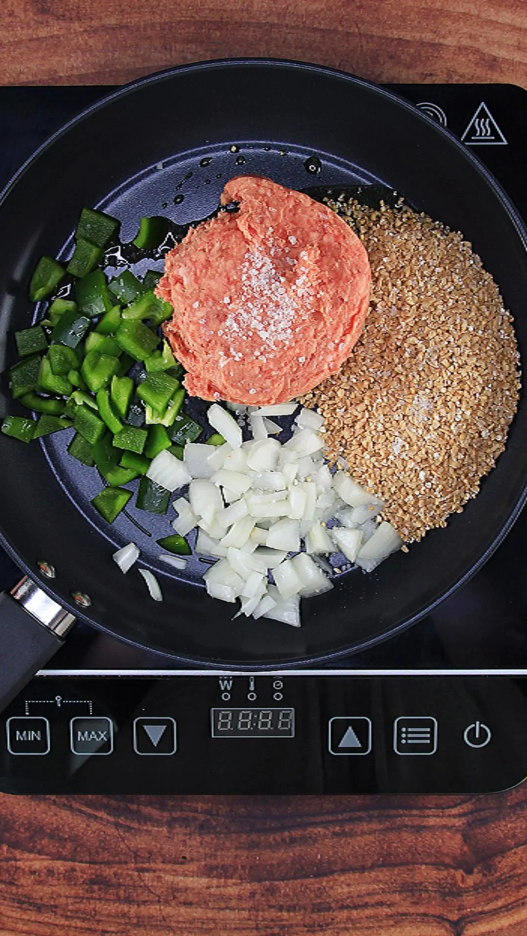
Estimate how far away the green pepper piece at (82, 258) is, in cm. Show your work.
Edge pixels: (91, 243), (74, 277)
True span: about 1.9 cm
Span in the image = sqrt((91 - 74)^2 + (277 - 243)^2) = 38 px
Focal length: about 1050 px
Depth = focal length * true span / span in the image = 1050 * 1.9 / 38 = 52.5 cm
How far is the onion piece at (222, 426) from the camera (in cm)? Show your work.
Edge pixels: (209, 408), (242, 443)
True span: about 2.4 cm
Span in the image = sqrt((242 - 209)^2 + (443 - 408)^2) = 48 px
Depth = focal length * true span / span in the image = 1050 * 2.4 / 48 = 52.5 cm
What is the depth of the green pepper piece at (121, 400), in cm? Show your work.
Edge pixels: (126, 377), (122, 419)
True span: about 2.1 cm
Span in the image = sqrt((126 - 122)^2 + (419 - 377)^2) = 42 px
Depth = focal length * true span / span in the image = 1050 * 2.1 / 42 = 52.5 cm
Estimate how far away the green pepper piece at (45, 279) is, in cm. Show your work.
Edge pixels: (55, 260), (34, 302)
True span: about 2.4 cm
Span in the image = sqrt((55 - 34)^2 + (302 - 260)^2) = 47 px
Depth = focal length * true span / span in the image = 1050 * 2.4 / 47 = 53.6 cm
